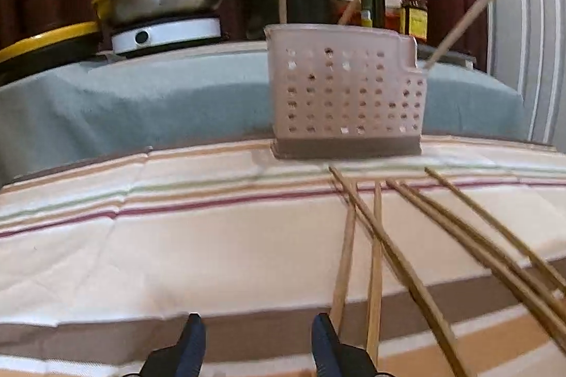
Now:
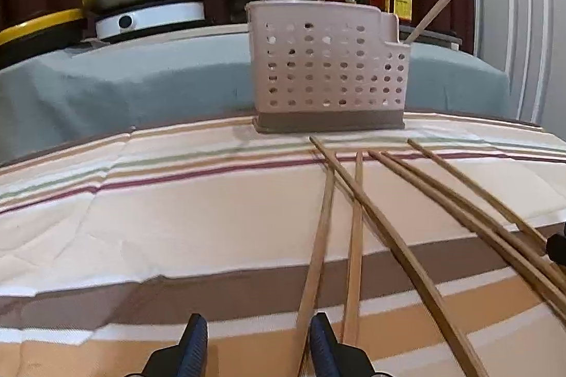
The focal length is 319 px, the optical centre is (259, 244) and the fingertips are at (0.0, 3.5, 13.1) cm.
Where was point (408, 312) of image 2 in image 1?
[423, 353]
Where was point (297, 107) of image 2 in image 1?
[316, 133]
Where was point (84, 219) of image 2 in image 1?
[104, 246]
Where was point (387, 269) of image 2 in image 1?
[405, 310]
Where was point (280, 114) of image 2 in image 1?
[299, 141]
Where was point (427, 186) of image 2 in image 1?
[444, 219]
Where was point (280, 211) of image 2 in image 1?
[301, 247]
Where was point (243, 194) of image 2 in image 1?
[264, 227]
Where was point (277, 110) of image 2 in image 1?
[295, 136]
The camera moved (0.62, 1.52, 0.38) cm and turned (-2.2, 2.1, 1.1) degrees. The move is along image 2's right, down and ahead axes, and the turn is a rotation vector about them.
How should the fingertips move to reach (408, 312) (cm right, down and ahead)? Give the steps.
Match in image 1: (423, 353)
Lens distortion: too large to triangulate
Depth by eye ≈ 13.8 cm
Right of the camera ≈ 7.1 cm
Down from the camera ≈ 3.2 cm
From the fingertips = (right, down, depth) - fingertips = (7.1, 3.2, 13.8) - (0.0, 3.5, 13.1) = (7.1, -0.3, 0.7) cm
If I closed now, would that point be between the fingertips? no
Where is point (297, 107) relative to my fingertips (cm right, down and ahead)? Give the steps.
Match in image 1: (316, 133)
Lens distortion: too large to triangulate
Depth by eye ≈ 32.3 cm
Right of the camera ≈ 4.2 cm
Down from the camera ≈ -14.8 cm
From the fingertips = (right, down, depth) - fingertips = (4.2, -14.8, 32.3) - (0.0, 3.5, 13.1) = (4.2, -18.3, 19.2) cm
If I closed now, would that point be between the fingertips? no
